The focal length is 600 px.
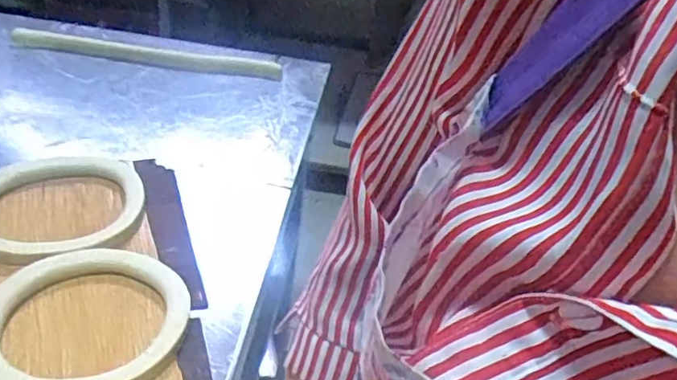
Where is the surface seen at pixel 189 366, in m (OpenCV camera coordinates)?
(-0.134, 0.159, 0.529)

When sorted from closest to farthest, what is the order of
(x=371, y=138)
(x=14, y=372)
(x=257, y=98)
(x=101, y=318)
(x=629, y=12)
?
(x=629, y=12), (x=371, y=138), (x=14, y=372), (x=101, y=318), (x=257, y=98)

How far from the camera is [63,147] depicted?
33.06 inches

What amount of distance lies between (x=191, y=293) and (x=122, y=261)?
8.4 cm

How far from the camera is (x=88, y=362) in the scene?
0.53m

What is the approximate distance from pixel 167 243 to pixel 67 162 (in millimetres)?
193

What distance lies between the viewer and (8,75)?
94.6 cm

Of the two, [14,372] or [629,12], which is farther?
[14,372]

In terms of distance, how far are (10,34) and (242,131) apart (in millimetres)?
470

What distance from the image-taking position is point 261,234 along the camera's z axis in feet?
3.45

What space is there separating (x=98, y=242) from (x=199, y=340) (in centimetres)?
17.3

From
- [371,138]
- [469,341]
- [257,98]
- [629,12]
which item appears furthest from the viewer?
[257,98]

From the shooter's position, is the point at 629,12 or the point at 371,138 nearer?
the point at 629,12

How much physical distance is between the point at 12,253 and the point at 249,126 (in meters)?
0.41

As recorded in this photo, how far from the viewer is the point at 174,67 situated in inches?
39.41

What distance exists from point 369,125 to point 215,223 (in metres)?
0.72

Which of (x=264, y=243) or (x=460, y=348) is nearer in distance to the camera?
(x=460, y=348)

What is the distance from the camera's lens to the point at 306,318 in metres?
0.37

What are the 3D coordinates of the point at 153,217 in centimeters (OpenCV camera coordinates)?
(-21.8, 3.2, 69.3)

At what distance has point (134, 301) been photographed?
58.7 centimetres

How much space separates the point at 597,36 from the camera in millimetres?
185

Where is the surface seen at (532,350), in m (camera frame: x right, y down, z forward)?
(0.063, 0.052, 0.195)

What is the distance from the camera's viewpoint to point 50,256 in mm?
607
